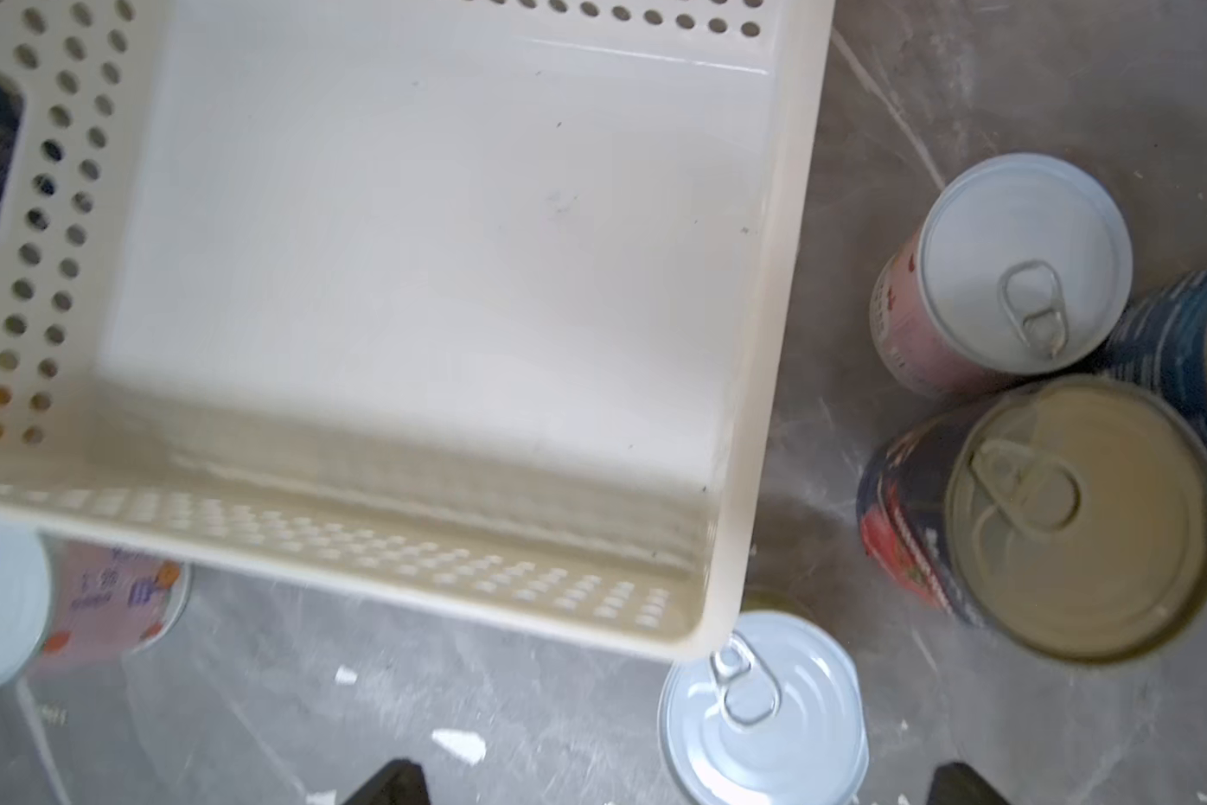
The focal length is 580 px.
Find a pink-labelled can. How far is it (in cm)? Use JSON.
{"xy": [1004, 286], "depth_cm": 20.3}
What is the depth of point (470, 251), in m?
0.277
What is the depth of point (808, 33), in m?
0.191
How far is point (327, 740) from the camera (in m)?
0.274
